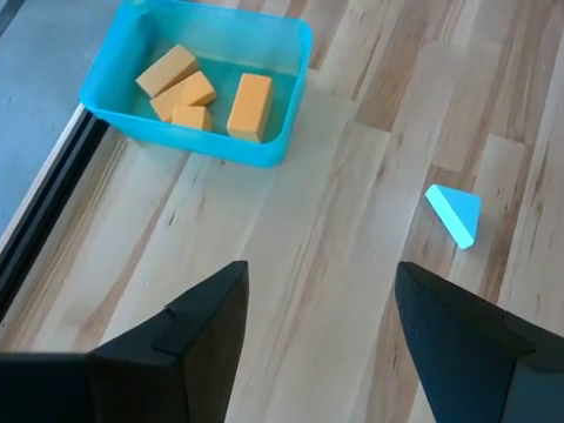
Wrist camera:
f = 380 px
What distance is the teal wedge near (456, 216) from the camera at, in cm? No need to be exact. 31 cm
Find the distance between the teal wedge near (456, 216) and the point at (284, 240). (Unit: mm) 149 mm
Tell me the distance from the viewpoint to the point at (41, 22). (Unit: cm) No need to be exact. 156 cm
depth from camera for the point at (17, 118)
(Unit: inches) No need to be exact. 57 in
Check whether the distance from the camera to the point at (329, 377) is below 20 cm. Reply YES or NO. NO
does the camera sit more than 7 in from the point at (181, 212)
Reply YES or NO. YES
